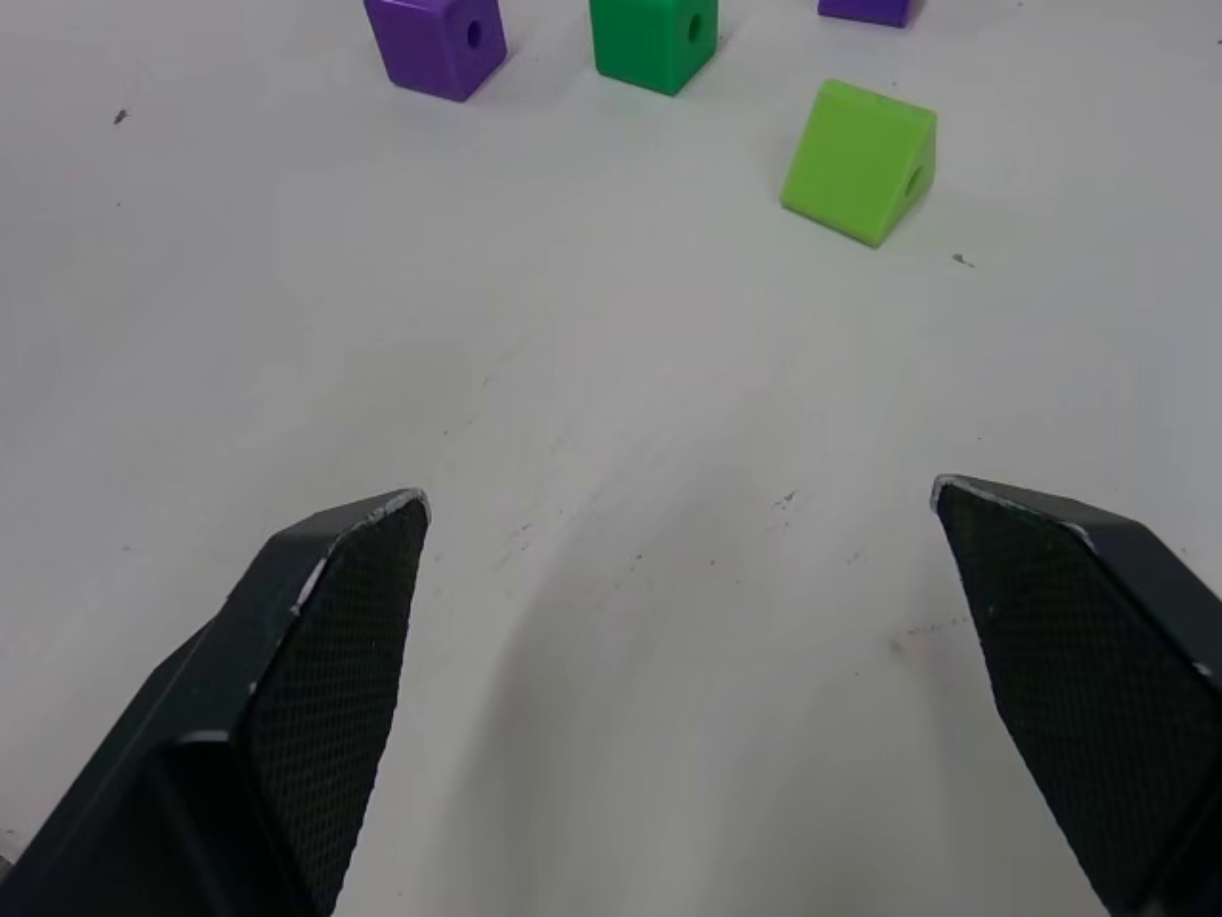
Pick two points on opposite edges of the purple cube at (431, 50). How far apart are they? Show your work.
True span ≈ 4.0 cm
Opposite edges: (380, 50), (505, 50)
Apparent span = 505 - 380 = 125 px
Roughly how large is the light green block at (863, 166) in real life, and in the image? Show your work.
True span ≈ 3.2 cm
Opposite edges: (839, 230), (890, 99)
Apparent span = sqrt((890 - 839)^2 + (230 - 99)^2) = 141 px
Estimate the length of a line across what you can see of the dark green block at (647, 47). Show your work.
True span ≈ 3.8 cm
Opposite edges: (594, 47), (715, 47)
Apparent span = 715 - 594 = 121 px
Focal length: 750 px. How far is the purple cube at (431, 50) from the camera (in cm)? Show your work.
Depth = focal length * true span / apparent span = 750 * 4.0 / 125 = 24.0 cm
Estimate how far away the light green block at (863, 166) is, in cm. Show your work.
Depth = focal length * true span / apparent span = 750 * 3.2 / 141 = 17.0 cm
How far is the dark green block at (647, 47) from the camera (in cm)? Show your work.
Depth = focal length * true span / apparent span = 750 * 3.8 / 121 = 23.6 cm
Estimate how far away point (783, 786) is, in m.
0.120
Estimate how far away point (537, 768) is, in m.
0.127
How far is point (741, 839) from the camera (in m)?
0.117
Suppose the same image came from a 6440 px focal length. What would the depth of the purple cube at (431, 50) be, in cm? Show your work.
Depth = focal length * true span / apparent span = 6440 * 4.0 / 125 = 206.1 cm
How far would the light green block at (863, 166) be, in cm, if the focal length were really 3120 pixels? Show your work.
Depth = focal length * true span / apparent span = 3120 * 3.2 / 141 = 70.8 cm
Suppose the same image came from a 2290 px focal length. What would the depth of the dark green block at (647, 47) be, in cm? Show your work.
Depth = focal length * true span / apparent span = 2290 * 3.8 / 121 = 71.9 cm
